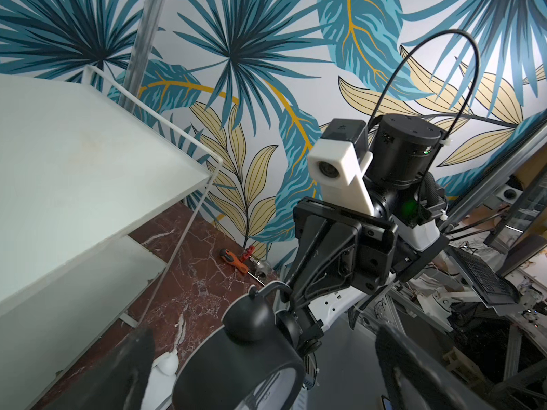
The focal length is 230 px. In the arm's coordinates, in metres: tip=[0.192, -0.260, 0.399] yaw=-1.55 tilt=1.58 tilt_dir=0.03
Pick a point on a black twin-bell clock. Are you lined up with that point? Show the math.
Black twin-bell clock: at (238, 373)
Spot straight below the gripper: (207, 402)
Error right in the picture ≈ 0.015 m
Error up in the picture ≈ 0.017 m
Picture right, in the arm's axes = (cos(yaw), sin(yaw)) = (cos(-1.55), sin(-1.55)) = (0.021, -1.000)
Picture up, in the arm's axes = (-sin(yaw), cos(yaw)) = (1.000, 0.021)
Move = error right · picture right + error up · picture up = 0.015 · (0.021, -1.000) + 0.017 · (1.000, 0.021) = (0.017, -0.015) m
Target = tip + move = (0.192, -0.260) + (0.017, -0.015) = (0.209, -0.275) m
Length of the move = √(0.017² + (-0.015)²) = 0.023 m
Lined up (within 0.02 m)? 0.023 ≥ 0.02, so no
